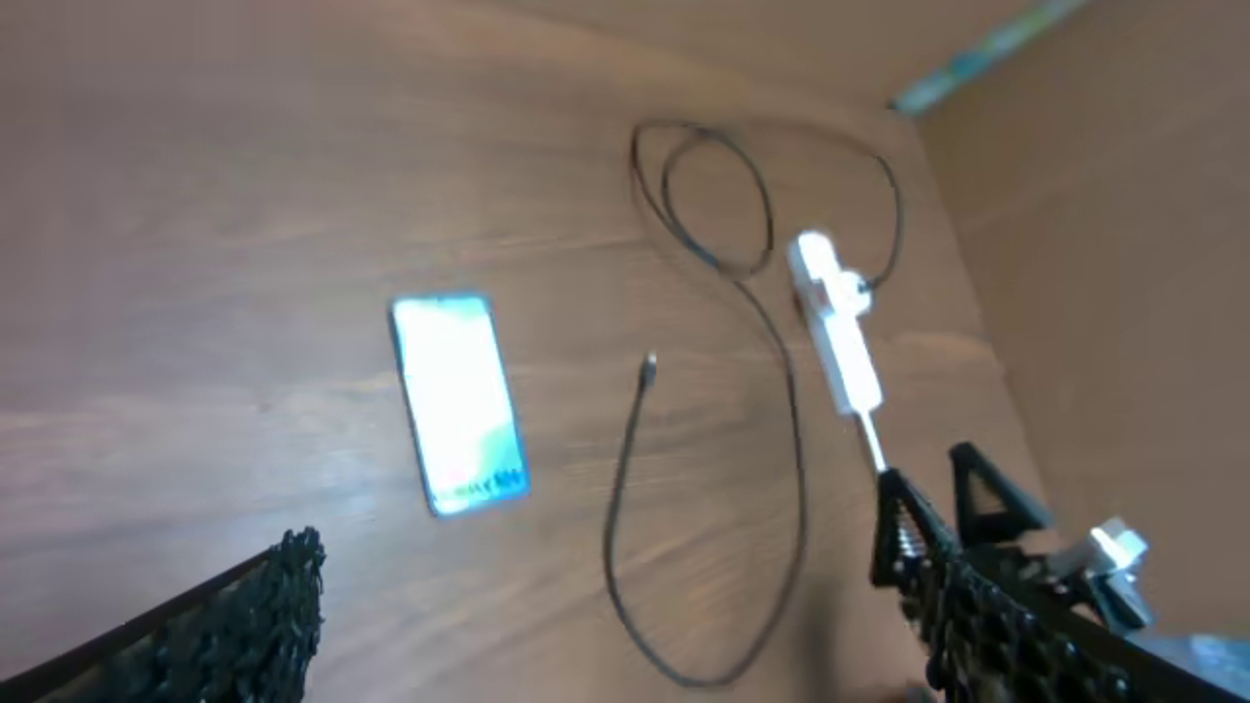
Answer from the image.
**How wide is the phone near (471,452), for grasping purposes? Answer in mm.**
76

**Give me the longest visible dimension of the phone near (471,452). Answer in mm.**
162

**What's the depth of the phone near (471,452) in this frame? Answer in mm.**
467

